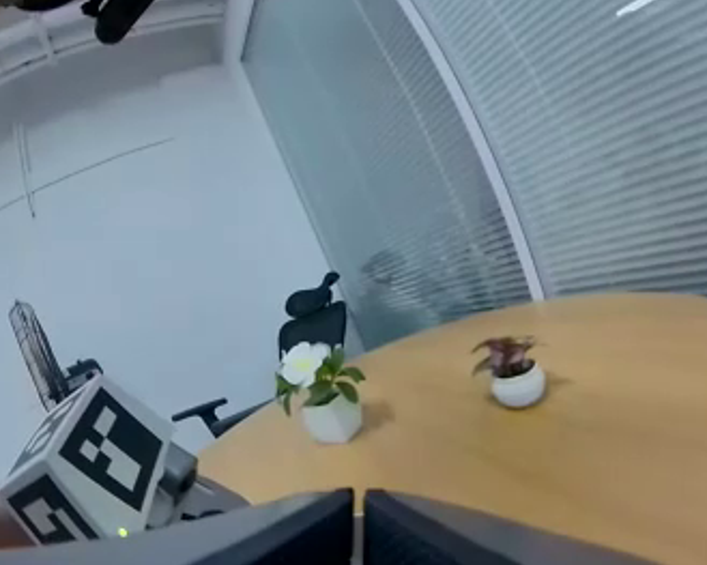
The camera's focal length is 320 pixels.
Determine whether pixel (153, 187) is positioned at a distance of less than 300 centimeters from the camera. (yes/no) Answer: yes
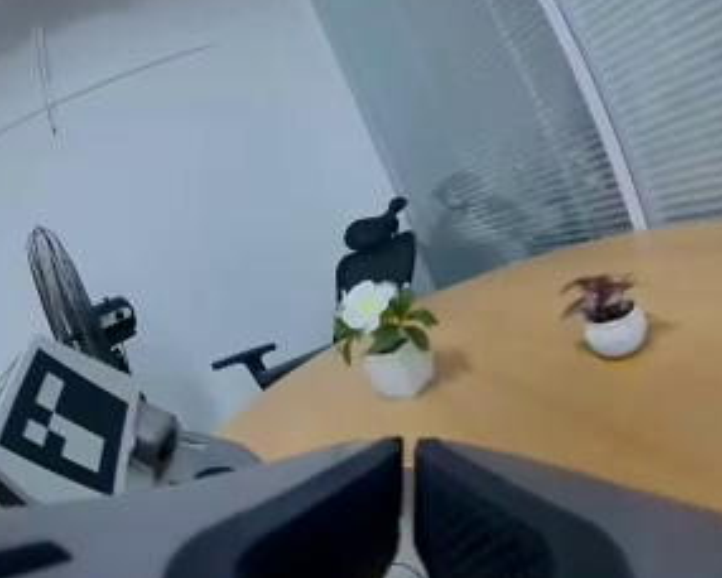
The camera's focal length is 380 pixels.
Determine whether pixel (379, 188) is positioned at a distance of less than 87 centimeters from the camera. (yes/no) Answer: no
